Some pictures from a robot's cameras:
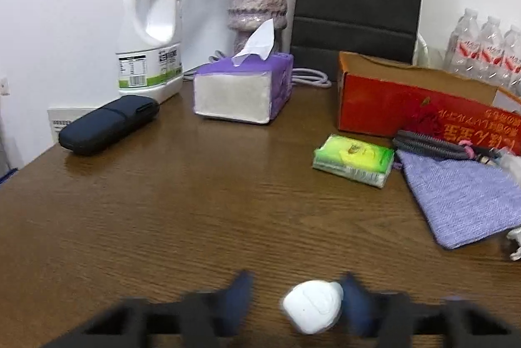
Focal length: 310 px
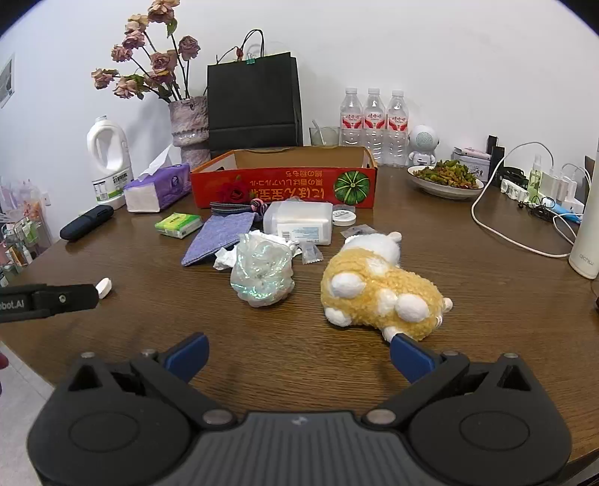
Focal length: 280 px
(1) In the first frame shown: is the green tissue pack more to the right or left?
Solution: right
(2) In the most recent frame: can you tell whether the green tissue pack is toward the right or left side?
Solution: left
